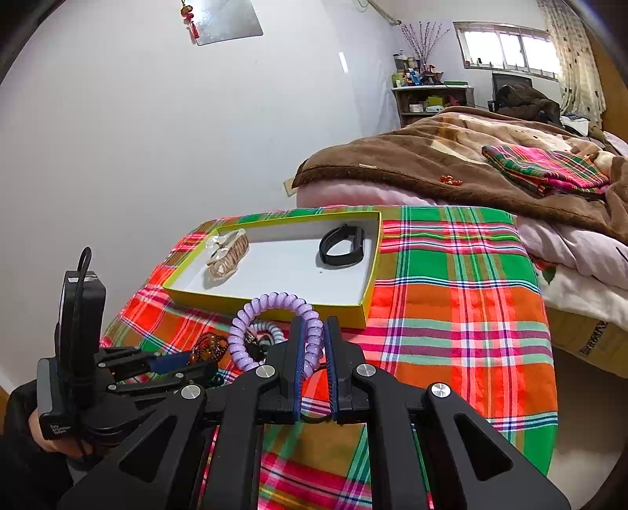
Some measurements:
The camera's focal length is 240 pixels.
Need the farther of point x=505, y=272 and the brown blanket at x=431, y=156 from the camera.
The brown blanket at x=431, y=156
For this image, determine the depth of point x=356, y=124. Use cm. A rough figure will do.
155 centimeters
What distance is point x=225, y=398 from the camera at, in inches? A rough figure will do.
3 inches
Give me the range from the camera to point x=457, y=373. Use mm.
142 millimeters
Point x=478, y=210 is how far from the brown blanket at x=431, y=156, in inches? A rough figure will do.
12 inches
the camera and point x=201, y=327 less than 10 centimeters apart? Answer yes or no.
No
